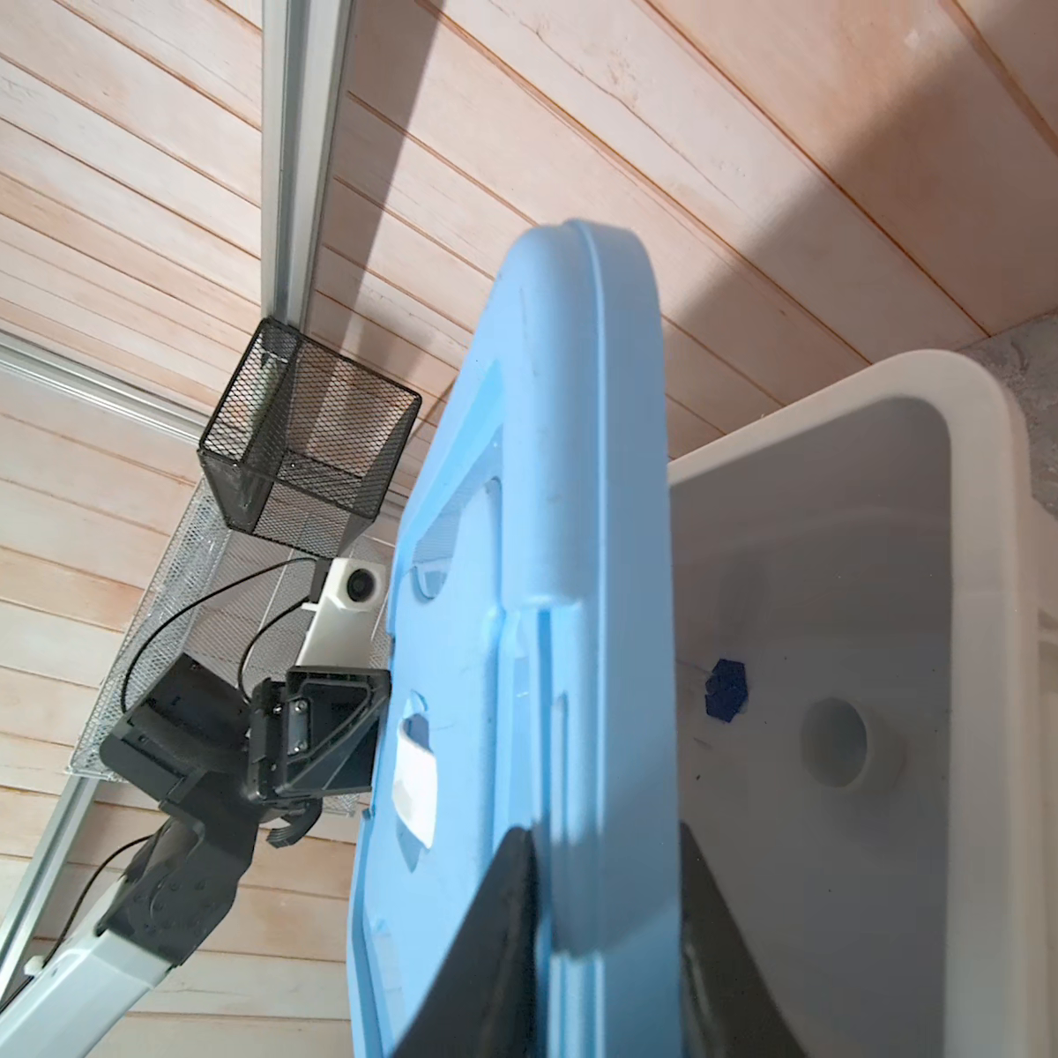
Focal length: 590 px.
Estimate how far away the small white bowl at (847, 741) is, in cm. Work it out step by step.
Physical size ≈ 4.1 cm
Edge pixels: (836, 789), (864, 708)
Size in the image = √((864 − 836)² + (789 − 708)²) = 86 px
Distance = focal length × physical size ÷ size in the image = 590 × 4.1 ÷ 86 = 28.1 cm
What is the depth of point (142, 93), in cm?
36.5
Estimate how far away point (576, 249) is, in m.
0.092
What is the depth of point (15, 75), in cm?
37.8
